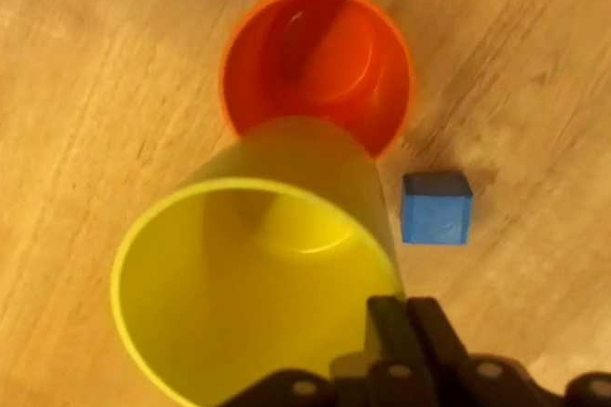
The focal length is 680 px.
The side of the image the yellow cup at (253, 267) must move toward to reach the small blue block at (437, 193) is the right.
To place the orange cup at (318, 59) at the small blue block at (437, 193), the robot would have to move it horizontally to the right in the image.
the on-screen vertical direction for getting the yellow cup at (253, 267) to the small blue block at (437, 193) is up
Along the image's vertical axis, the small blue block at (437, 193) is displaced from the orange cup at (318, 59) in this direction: down.
